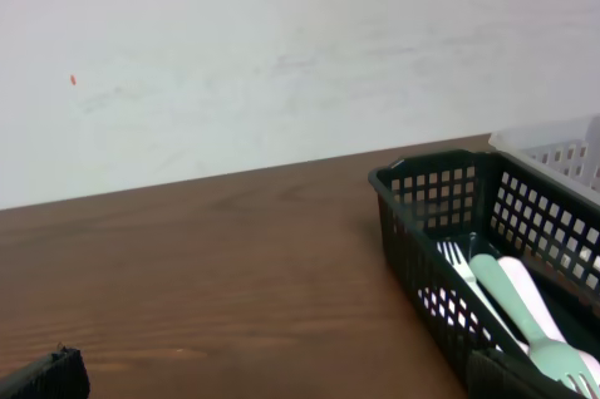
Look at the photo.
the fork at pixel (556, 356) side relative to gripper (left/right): Right
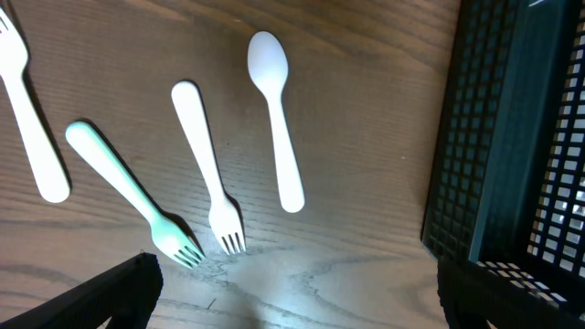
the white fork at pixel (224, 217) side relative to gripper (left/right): Left
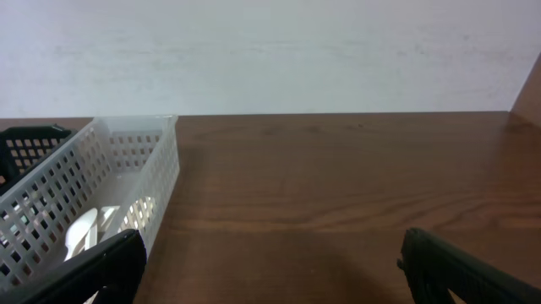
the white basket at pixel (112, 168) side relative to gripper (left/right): Left
